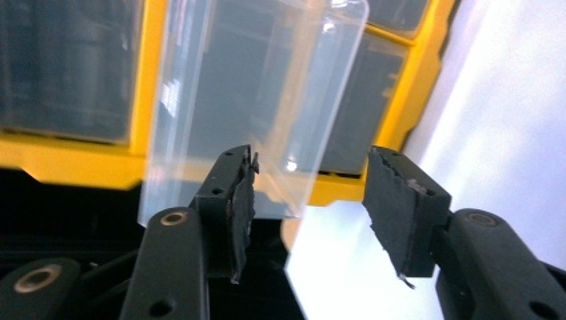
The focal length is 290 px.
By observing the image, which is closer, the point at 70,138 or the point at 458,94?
the point at 70,138

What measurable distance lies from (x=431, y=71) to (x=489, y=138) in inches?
2.78

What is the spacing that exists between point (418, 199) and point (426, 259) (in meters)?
0.018

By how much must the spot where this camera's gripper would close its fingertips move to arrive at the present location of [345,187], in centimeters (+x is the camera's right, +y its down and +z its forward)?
(4.3, 1.5, 13.4)

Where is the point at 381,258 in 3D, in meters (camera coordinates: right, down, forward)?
(0.090, 0.090, 0.267)

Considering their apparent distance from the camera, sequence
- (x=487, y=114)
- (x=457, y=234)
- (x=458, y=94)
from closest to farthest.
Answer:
(x=457, y=234) → (x=487, y=114) → (x=458, y=94)

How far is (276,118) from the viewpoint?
21.6 centimetres

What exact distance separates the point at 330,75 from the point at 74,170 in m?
0.180

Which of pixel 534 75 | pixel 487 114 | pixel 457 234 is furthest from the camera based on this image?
pixel 487 114

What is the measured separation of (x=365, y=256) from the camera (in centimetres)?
28.7

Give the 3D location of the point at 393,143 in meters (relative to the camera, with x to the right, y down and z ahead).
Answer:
(0.093, -0.014, 0.244)

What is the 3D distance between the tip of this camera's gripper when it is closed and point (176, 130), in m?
0.112

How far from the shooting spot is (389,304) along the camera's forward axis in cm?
25.0

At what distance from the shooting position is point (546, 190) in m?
0.158

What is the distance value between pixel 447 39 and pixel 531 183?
4.99 inches

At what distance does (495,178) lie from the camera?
0.182m

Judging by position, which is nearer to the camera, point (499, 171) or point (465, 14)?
point (499, 171)

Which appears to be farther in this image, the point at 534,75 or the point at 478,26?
the point at 478,26

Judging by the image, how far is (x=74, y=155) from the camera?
0.178m

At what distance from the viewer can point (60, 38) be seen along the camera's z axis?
0.543 ft

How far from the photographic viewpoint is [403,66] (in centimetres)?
23.0

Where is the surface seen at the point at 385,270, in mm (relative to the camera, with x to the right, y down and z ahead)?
(92, 99, 260)

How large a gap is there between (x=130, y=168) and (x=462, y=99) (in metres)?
0.238

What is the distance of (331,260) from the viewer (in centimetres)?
34.0

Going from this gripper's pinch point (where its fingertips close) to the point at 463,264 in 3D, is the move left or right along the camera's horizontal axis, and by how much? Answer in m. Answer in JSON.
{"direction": "right", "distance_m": 0.028}

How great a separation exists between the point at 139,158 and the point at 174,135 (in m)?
0.029

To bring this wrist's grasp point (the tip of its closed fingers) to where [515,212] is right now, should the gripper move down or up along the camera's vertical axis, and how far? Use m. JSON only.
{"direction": "down", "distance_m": 0.023}
